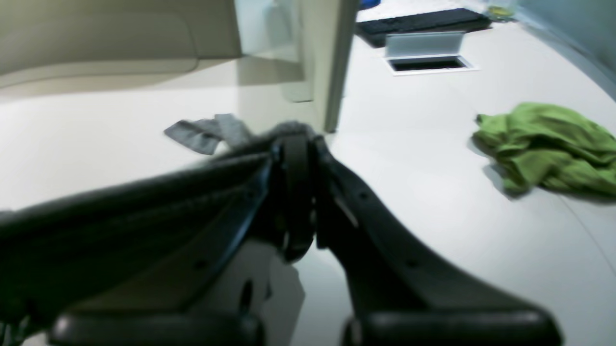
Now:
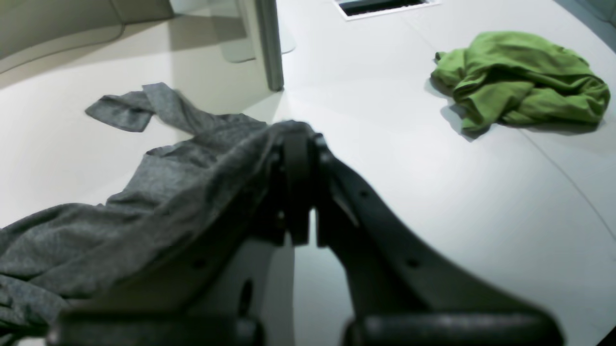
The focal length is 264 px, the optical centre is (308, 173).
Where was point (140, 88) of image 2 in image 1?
[213, 117]
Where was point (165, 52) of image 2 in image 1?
[233, 86]
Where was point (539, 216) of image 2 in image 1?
[578, 280]
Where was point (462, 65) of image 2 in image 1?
[504, 130]
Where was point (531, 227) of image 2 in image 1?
[571, 291]
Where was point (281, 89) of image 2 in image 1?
[334, 131]
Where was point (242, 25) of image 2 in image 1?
[301, 69]
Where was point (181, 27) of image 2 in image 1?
[247, 65]
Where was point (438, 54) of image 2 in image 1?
[479, 116]
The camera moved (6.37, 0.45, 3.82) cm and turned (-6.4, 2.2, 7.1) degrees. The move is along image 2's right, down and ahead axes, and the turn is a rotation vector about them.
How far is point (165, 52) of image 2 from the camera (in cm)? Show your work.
In image 1: (233, 86)
Lens distortion: small
Without the rotation = (233, 86) rotated by (6.4, -2.2, -7.1) degrees = (206, 62)
Parallax in x = 206 - 165 = 41 px
Pixels from centre = 206 - 308 = -102 px
Depth = (focal length * move right - pixels from centre * move ahead) / parallax = (264 * 6.37 - (-102) * 3.82) / 41 = (1681.68 - (-389.64)) / 41 = 2071.32 / 41 = 50.5 cm
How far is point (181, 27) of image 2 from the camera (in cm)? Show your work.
In image 1: (247, 65)
Lens distortion: small
Without the rotation = (247, 65) rotated by (6.4, -2.2, -7.1) degrees = (217, 37)
Parallax in x = 217 - 181 = 36 px
Pixels from centre = 217 - 308 = -91 px
Depth = (focal length * move right - pixels from centre * move ahead) / parallax = (264 * 6.37 - (-91) * 3.82) / 36 = (1681.68 - (-347.62)) / 36 = 2029.3 / 36 = 56.4 cm
